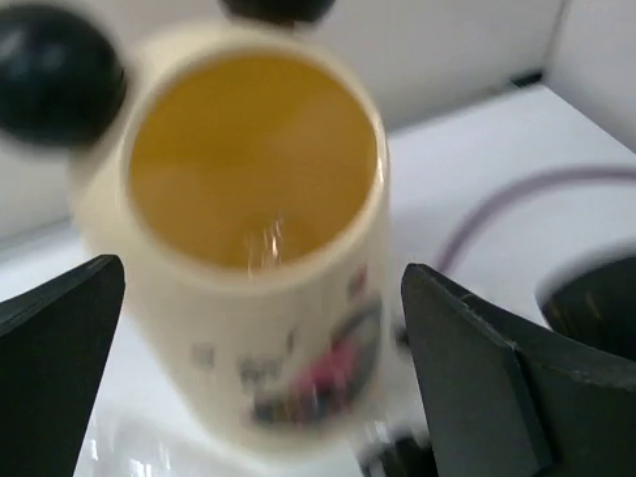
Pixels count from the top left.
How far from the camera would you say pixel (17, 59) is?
20.2 cm

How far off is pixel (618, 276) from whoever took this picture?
21.5 cm

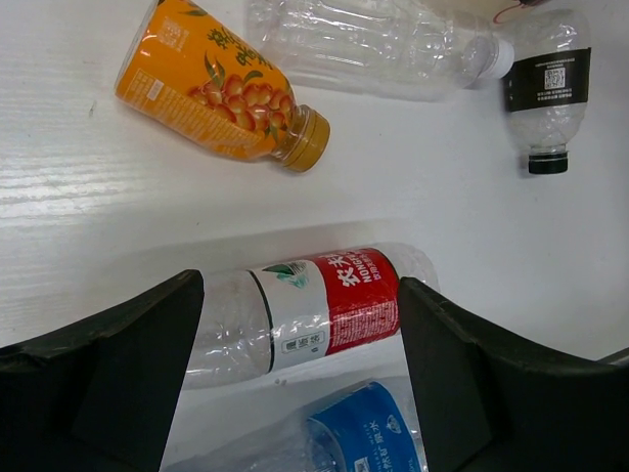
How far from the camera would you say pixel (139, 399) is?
9.8 cm

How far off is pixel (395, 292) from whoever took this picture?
25.1 cm

